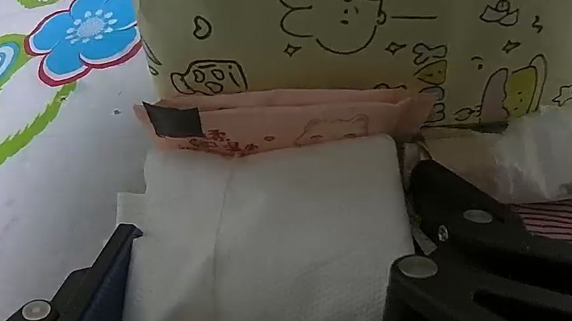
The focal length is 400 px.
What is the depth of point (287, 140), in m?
0.120
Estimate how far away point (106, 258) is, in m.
0.087
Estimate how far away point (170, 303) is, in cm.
8.3
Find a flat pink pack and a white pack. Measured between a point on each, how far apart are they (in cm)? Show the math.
Flat pink pack: at (278, 122), depth ≈ 11.8 cm
White pack: at (271, 258), depth ≈ 8.8 cm
Gap across the image ≈ 3.2 cm
Depth gap = 11.8 − 8.8 = 3.0 cm
Total distance = √(gap across the image² + depth gap²) = √(3.2² + 3.0²) = 4.4 cm
